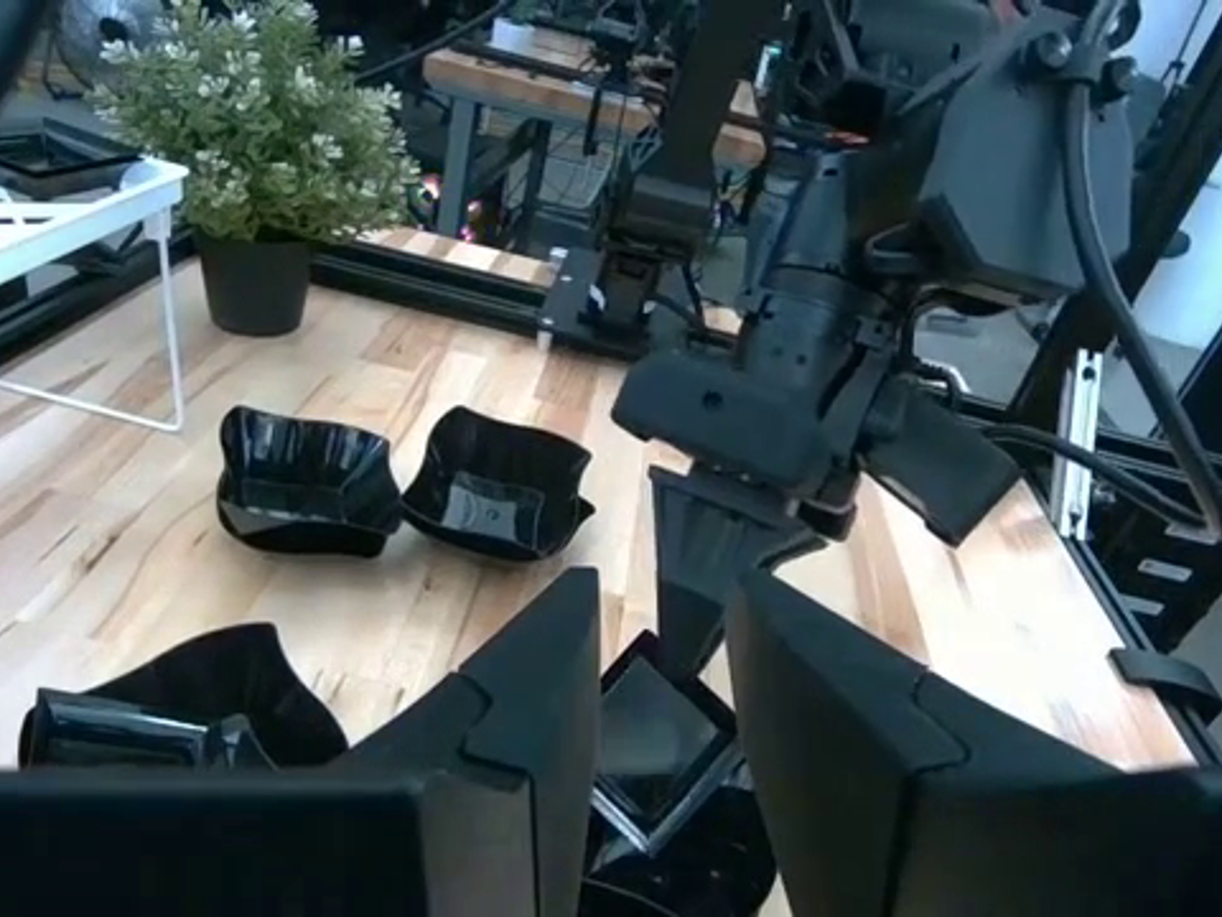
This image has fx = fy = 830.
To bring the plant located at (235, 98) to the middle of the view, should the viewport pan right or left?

left

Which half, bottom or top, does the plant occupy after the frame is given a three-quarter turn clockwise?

bottom

